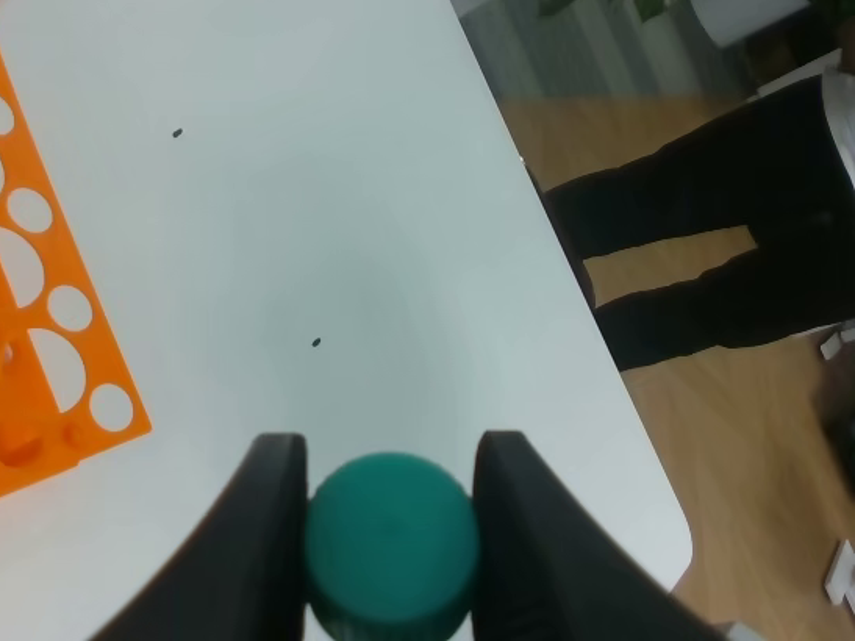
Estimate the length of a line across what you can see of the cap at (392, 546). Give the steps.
True size ~ 2.0 cm
Endpoints: (305, 546), (479, 546)
Size in pixels = 479 - 305 = 174 px
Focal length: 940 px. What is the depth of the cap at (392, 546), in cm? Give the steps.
Distance from the camera = focal length * true size / size in pixels = 940 * 2.0 / 174 = 10.8 cm
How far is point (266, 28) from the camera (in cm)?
55.5
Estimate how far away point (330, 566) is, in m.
0.105
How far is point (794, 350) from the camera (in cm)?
368.5
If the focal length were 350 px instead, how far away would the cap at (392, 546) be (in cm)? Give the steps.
Distance from the camera = focal length * true size / size in pixels = 350 * 2.0 / 174 = 4.0 cm
